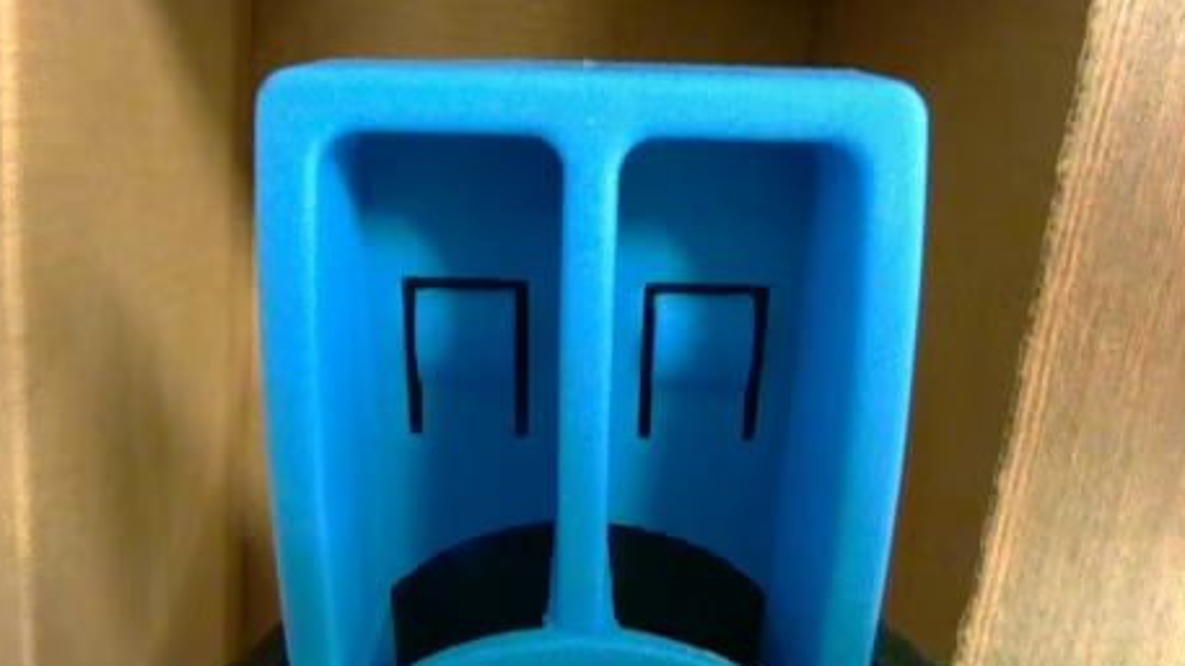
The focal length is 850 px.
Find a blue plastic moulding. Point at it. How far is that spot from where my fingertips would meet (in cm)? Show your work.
Where the fingertips would meet: at (575, 639), depth ≈ 9.5 cm
Blue plastic moulding: at (592, 250), depth ≈ 6.2 cm
Forward = object depth − fingertip depth = 6.2 − 9.5 = -3.3 cm
Right of the fingertips ≈ 0.2 cm
Down from the fingertips ≈ -4.0 cm
Straight-line distance = √(forward² + right² + down²) = √((-3.3)² + 0.2² + (-4.0)²) = 5.2 cm
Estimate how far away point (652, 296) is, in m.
0.075
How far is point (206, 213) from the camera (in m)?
0.168
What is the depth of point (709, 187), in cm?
7.1
